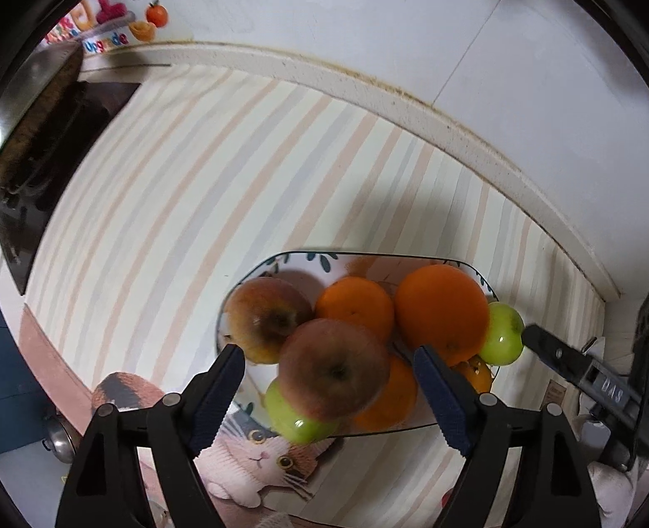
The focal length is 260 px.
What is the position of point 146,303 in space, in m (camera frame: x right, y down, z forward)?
(-0.181, 0.037, 0.212)

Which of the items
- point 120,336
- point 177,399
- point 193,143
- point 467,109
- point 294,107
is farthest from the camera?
point 294,107

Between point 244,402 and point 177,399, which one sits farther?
point 244,402

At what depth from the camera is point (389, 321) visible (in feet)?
0.594

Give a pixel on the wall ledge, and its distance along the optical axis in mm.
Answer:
(368,87), 253 mm

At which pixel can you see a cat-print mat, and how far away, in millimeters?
[259,457], 191 millimeters

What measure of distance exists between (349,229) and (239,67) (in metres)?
0.299

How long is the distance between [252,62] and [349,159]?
0.211m

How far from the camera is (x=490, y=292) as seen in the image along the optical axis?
223mm

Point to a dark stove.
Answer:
[42, 160]

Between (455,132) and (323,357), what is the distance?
29.3 centimetres

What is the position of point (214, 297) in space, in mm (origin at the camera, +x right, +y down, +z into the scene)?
(-102, 30, 222)

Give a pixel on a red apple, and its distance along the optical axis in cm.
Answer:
(333, 374), 11.0 cm

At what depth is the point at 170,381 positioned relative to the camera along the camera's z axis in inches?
7.79

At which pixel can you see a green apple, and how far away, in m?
(299,424), 0.148 m

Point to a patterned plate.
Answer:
[422, 259]

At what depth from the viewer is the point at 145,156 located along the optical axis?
0.245 metres

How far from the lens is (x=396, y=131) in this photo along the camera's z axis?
28.5 centimetres

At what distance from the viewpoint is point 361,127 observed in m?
0.281

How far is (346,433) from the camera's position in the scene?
183 millimetres

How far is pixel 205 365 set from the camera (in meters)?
0.207

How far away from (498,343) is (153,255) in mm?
338

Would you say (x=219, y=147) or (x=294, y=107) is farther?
(x=294, y=107)
